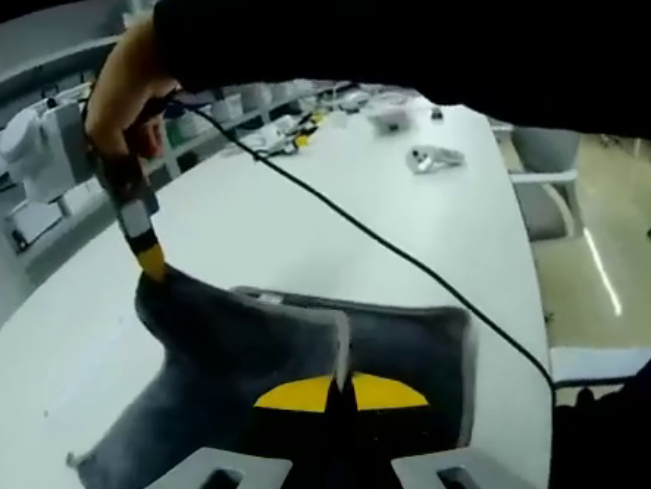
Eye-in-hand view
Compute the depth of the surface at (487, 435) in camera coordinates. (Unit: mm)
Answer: 192 mm
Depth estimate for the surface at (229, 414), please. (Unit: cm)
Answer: 25.3 cm
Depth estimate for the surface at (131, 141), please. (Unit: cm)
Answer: 21.8 cm
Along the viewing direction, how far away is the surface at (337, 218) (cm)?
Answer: 55.9 cm
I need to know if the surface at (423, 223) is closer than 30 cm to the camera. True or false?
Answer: false
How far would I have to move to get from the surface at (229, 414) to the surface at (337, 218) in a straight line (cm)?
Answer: 38.7 cm
